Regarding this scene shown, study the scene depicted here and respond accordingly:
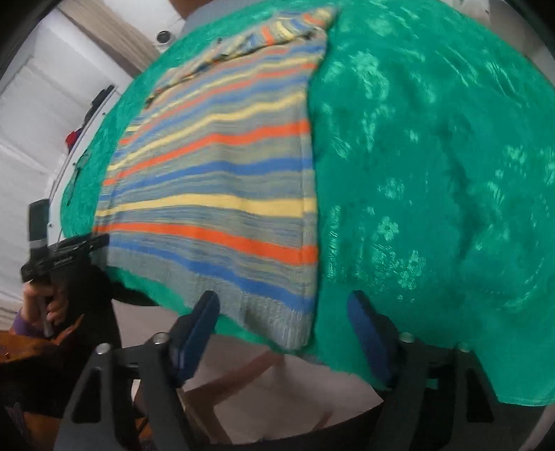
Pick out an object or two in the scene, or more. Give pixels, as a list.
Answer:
- garment (216, 192)
- green cloth (437, 171)

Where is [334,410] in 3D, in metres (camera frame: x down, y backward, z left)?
(0.563, -0.473, -0.170)

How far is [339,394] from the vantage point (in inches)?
19.29

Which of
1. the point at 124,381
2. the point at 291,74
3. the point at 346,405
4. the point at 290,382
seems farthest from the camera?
the point at 290,382

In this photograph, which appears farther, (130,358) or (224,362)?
(224,362)

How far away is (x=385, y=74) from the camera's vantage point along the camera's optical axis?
0.344 feet

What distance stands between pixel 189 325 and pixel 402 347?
78 mm

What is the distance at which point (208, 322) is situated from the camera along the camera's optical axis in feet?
0.270

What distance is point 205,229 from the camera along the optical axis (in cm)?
14.2

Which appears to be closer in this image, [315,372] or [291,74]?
[291,74]

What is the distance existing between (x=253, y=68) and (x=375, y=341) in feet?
0.790

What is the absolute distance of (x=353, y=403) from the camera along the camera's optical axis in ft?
1.516

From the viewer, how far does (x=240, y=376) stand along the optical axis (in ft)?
1.138

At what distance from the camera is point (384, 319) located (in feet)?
0.243

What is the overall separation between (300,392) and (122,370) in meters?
0.685

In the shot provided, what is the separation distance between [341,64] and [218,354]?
826mm

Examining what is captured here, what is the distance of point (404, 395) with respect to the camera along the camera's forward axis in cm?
4.0

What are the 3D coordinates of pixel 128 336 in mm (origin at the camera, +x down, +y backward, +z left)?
(583, -867, 818)
